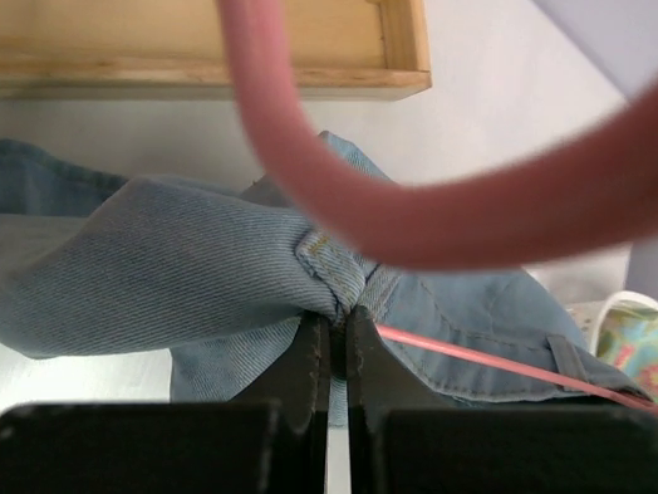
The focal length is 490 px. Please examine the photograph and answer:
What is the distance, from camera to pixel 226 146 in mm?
417

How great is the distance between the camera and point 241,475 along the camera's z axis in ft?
0.106

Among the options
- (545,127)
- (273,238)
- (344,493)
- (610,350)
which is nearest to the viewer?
(344,493)

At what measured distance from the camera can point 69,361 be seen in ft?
1.152

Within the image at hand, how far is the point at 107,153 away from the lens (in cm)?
36.8

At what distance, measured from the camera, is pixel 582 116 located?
2.308 ft

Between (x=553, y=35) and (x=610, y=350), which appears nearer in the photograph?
(x=610, y=350)

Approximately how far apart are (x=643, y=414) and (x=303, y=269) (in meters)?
0.118

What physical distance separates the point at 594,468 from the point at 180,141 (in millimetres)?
402

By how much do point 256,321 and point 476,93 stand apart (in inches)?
20.27

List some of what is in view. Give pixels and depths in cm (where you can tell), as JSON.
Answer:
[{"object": "skirt", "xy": [192, 269], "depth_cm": 15.2}, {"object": "hanger", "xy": [506, 363]}]

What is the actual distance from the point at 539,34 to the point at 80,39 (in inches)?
21.95

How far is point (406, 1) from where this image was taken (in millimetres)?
466

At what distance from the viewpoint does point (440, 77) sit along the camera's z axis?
54.9 centimetres

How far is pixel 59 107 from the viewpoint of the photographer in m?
0.351

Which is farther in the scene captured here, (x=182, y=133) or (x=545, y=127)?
(x=545, y=127)

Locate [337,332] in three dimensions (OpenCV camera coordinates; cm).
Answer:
(0.2, 2.1, 11.9)

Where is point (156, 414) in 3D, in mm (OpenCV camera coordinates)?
(-12, 12, 35)
